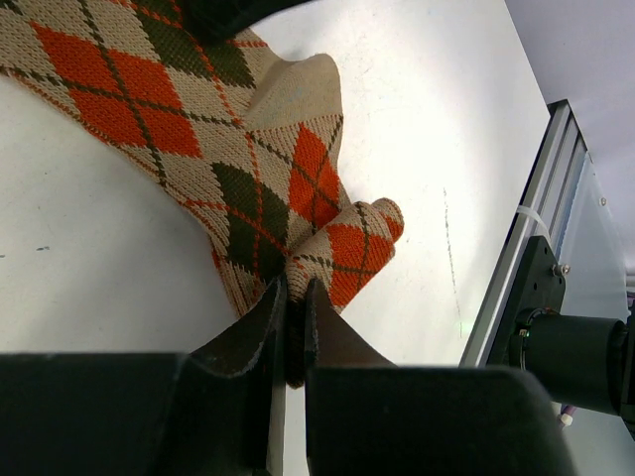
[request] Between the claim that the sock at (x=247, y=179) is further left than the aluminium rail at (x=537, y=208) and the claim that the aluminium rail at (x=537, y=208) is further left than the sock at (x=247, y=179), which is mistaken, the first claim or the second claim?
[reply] the second claim
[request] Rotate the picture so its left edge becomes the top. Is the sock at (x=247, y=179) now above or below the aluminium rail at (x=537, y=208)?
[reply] above
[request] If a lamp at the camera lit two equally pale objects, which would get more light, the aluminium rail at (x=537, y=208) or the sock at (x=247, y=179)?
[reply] the sock
